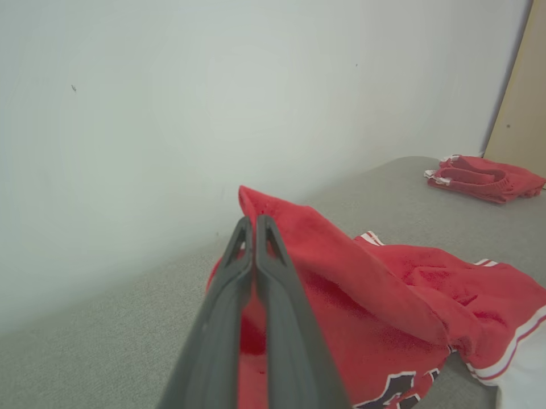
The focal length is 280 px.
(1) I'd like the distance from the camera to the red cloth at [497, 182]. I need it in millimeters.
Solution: 440 millimeters from the camera.
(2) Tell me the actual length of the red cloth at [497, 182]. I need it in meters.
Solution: That's around 0.174 meters.
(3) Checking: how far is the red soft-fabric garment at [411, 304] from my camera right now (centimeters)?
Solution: Depth: 16.9 centimeters.
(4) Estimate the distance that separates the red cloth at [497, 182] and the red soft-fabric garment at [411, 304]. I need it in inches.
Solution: My estimate is 16.7 inches.
